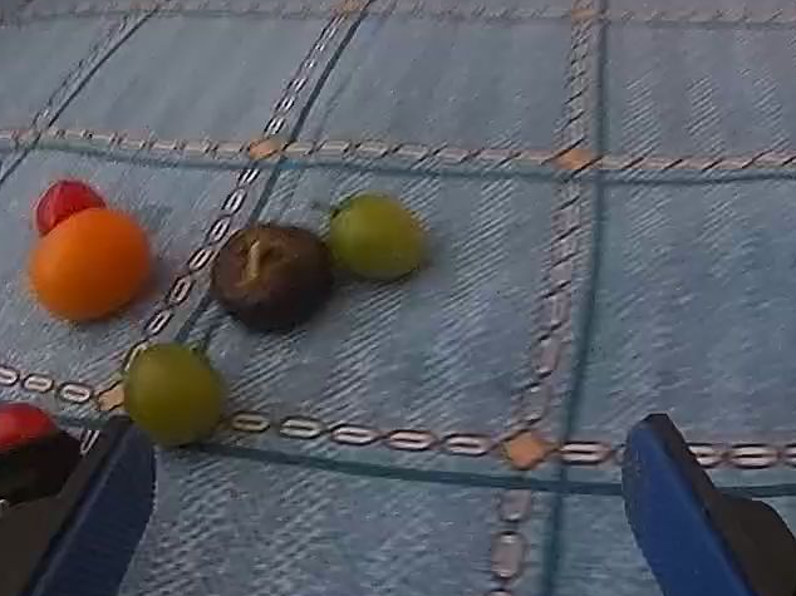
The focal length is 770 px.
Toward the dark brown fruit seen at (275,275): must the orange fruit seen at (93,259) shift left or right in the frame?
Right
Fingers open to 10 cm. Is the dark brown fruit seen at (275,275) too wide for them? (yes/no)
No
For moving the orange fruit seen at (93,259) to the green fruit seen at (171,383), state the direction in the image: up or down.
Down
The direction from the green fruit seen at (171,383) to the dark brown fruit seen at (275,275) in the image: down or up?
Up
